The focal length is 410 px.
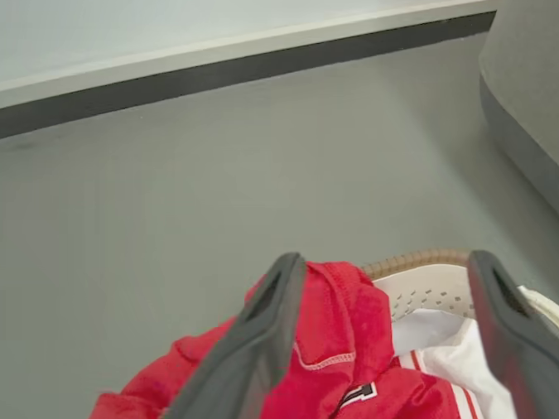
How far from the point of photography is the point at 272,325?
8.4 cm

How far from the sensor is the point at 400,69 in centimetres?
63.6

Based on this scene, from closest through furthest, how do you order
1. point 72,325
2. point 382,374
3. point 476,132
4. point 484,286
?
point 484,286 → point 382,374 → point 72,325 → point 476,132

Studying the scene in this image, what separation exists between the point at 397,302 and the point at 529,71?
28.4 cm

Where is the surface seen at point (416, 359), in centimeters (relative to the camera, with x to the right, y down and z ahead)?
(10.0, 11.2, 28.1)

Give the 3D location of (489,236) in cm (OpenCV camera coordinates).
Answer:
(25.5, 3.2, 45.5)

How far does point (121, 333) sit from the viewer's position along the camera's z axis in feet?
1.372

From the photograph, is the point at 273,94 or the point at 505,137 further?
the point at 273,94

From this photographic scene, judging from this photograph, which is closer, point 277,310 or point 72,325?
point 277,310

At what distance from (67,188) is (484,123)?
0.548 meters

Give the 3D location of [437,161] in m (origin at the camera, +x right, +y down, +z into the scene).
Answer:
(0.214, -0.068, 0.526)

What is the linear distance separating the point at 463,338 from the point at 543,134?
256 millimetres

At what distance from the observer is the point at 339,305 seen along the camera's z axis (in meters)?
0.250

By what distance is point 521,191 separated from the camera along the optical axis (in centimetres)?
48.9

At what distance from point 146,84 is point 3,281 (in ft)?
0.923

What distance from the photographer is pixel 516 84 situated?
1.329 feet

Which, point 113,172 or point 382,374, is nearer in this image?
point 382,374

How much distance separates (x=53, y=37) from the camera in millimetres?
506

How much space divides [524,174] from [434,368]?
1.020ft

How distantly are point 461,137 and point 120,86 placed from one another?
0.456 metres

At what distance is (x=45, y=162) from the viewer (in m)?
0.543

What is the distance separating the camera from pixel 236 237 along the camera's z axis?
18.65 inches

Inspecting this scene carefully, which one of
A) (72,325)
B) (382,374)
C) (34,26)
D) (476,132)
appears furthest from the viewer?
(476,132)
